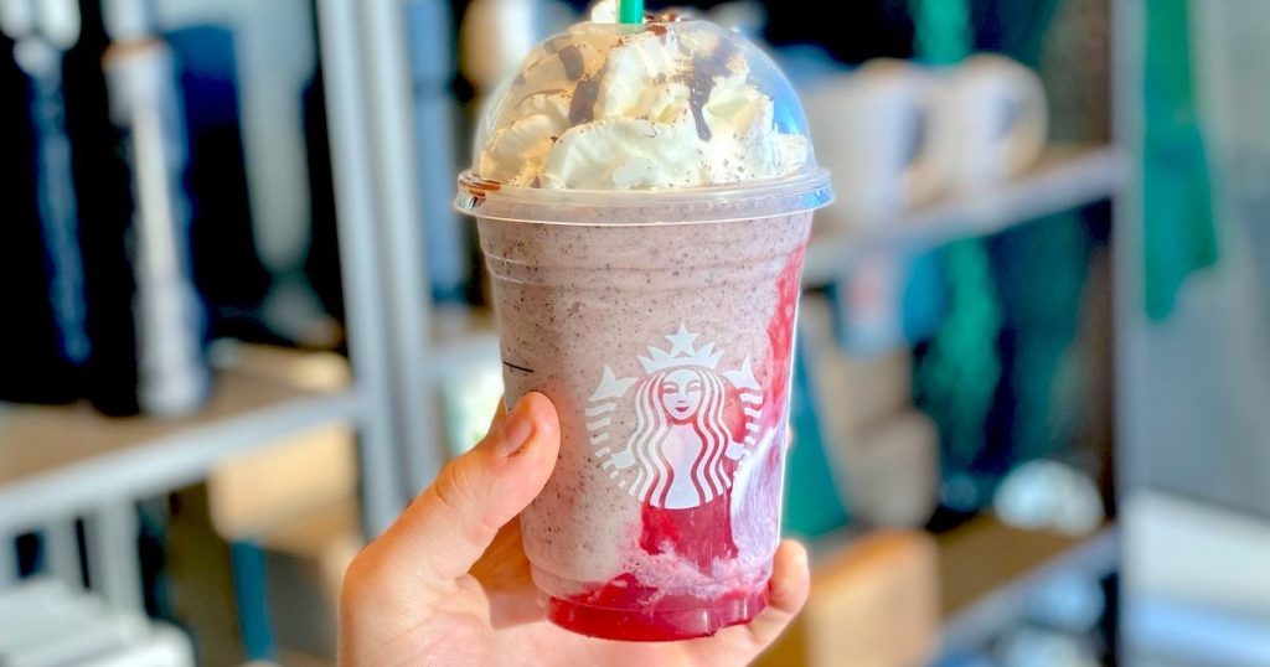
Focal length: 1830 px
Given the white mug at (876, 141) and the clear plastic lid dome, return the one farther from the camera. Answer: The white mug.
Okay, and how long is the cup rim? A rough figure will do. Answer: Roughly 103 millimetres.
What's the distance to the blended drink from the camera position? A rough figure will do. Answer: Roughly 504 millimetres.
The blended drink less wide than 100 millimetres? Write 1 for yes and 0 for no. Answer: 1
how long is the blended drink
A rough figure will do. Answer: Roughly 172 millimetres.
